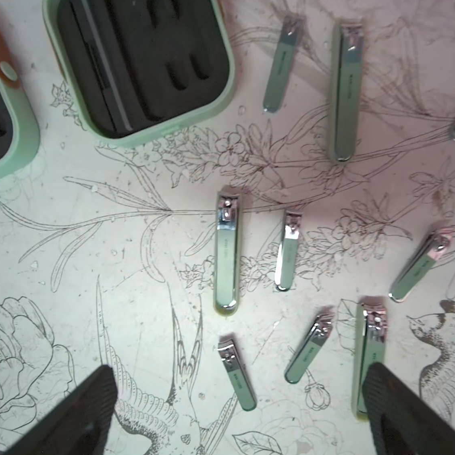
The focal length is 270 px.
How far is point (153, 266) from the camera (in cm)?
20.7
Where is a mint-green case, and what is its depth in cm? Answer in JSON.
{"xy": [191, 117], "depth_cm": 17.7}
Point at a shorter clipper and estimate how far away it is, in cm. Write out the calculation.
Pixel: (226, 349)
Edges: (223, 341), (250, 410)
Size in the image = sqrt((250 - 223)**2 + (410 - 341)**2) = 74 px
Actual size ~ 5.8 cm
Distance from the camera = focal length * actual size / size in the image = 270 * 5.8 / 74 = 21.2 cm
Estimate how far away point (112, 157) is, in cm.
19.9
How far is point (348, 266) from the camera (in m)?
0.200
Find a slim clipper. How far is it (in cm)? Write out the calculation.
Pixel: (320, 331)
Edges: (289, 382), (330, 313)
Size in the image = sqrt((330 - 289)**2 + (382 - 313)**2) = 80 px
Actual size ~ 6.0 cm
Distance from the camera = focal length * actual size / size in the image = 270 * 6.0 / 80 = 20.2 cm
